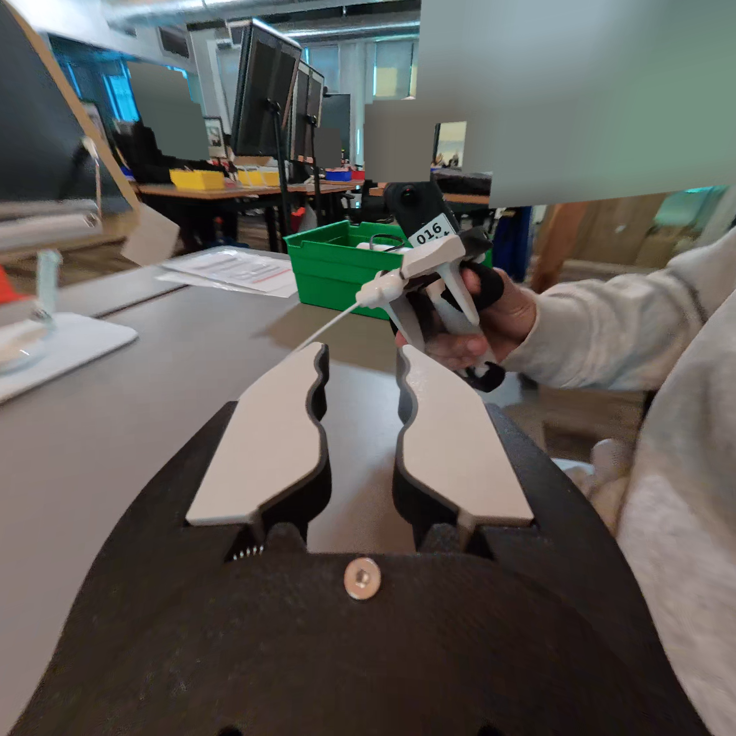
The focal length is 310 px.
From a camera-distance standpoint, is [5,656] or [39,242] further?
[39,242]

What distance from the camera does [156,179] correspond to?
245.5cm

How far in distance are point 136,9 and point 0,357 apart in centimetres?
781.5

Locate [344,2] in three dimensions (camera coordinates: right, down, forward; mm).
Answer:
(-320, -4873, 4121)

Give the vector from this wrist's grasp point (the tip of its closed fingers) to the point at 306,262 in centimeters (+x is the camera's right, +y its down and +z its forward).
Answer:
(-9.2, -15.0, 32.1)

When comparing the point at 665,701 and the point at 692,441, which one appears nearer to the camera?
the point at 665,701

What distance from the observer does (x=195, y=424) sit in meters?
0.275

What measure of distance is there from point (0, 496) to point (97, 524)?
8.1 centimetres

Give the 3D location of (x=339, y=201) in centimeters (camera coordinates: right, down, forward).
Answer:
(-37.9, -217.8, 403.9)

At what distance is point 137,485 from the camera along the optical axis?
22.3 centimetres

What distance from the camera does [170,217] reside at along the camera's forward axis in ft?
7.547

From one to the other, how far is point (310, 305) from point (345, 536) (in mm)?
387

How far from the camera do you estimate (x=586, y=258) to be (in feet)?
12.281

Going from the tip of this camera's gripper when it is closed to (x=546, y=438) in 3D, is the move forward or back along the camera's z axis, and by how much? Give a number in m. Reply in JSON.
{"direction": "forward", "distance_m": 1.128}

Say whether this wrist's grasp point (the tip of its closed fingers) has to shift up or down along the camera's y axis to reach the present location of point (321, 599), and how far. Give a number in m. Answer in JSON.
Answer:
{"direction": "down", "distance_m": 0.045}

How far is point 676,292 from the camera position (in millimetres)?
282

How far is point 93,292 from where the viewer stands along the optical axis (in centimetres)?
52.5

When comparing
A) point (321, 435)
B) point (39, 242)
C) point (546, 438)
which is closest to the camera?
point (321, 435)

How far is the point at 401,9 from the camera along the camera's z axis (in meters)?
4.804

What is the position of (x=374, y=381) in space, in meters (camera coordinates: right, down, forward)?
(0.007, 0.015, 0.338)

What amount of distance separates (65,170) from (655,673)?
494 mm

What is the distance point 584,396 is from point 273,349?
1683mm

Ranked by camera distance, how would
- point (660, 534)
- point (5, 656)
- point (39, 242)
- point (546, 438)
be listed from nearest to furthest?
point (5, 656), point (660, 534), point (39, 242), point (546, 438)

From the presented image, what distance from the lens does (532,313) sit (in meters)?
0.276

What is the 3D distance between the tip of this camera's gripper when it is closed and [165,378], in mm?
287

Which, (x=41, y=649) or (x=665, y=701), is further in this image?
(x=41, y=649)

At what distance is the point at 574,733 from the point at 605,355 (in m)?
0.337
